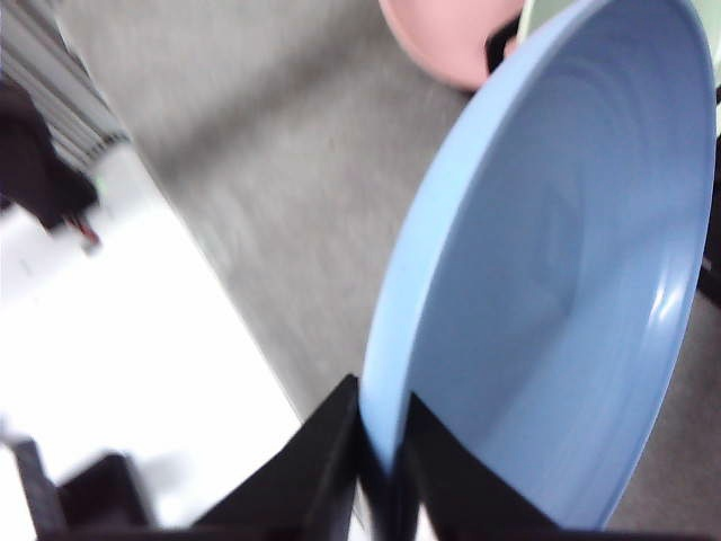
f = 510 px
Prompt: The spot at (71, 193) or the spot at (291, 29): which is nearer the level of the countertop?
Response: It's the spot at (291, 29).

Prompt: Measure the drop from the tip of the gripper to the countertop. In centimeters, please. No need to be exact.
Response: The tips are 24 cm up.

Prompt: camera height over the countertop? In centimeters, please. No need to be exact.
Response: It's 36 cm up.

